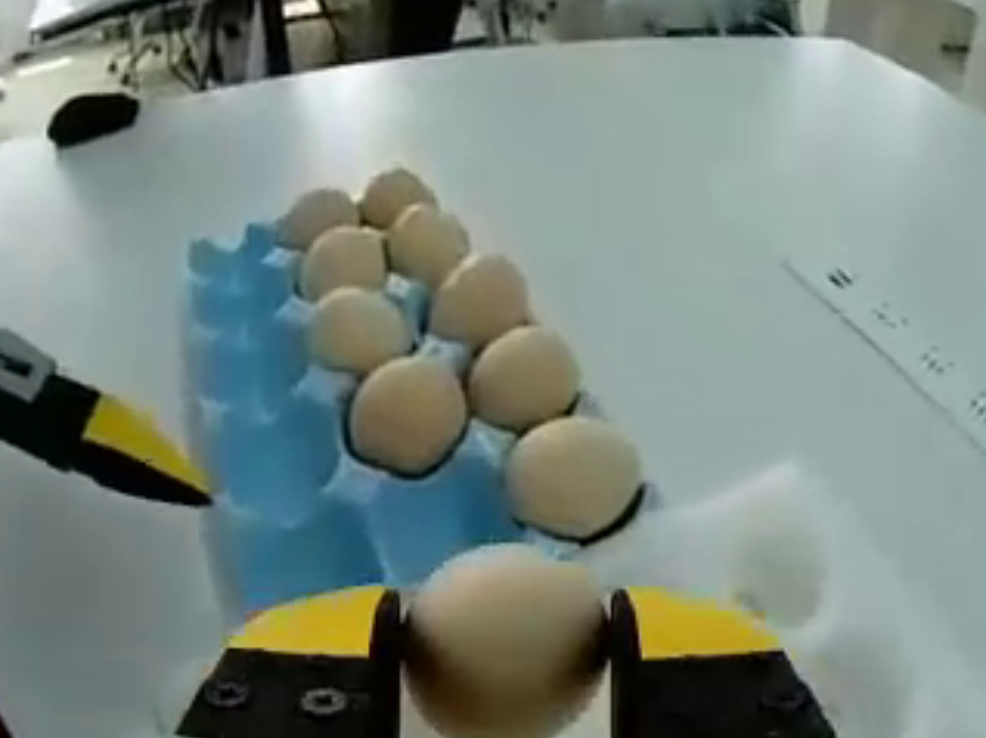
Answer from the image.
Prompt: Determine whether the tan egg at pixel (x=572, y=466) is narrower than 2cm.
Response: no

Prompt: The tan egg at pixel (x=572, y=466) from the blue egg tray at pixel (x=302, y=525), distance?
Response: ~9.5cm

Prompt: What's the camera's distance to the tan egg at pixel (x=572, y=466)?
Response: Approximately 20.5cm.

